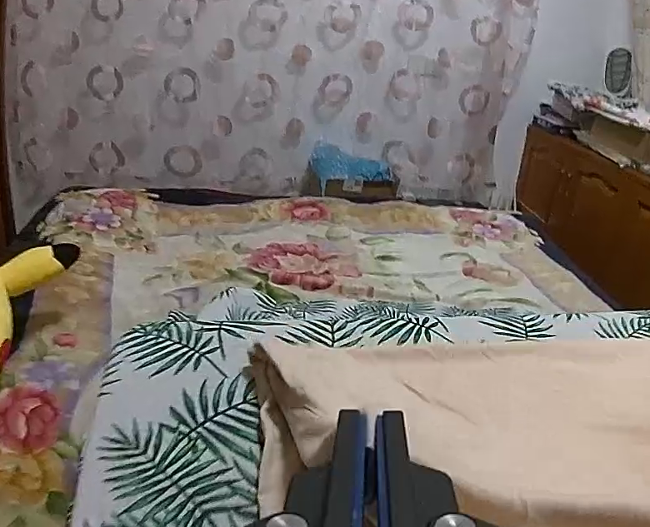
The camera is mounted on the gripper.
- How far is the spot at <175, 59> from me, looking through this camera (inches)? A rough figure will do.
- approximately 74 in
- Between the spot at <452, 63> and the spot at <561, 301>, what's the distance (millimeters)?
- approximately 1346 mm
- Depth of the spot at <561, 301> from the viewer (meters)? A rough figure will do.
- approximately 1.15 m
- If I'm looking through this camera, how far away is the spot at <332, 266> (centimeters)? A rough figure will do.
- approximately 120 cm
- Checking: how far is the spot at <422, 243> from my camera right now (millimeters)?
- approximately 1392 mm
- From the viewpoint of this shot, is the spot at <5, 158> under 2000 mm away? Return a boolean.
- true
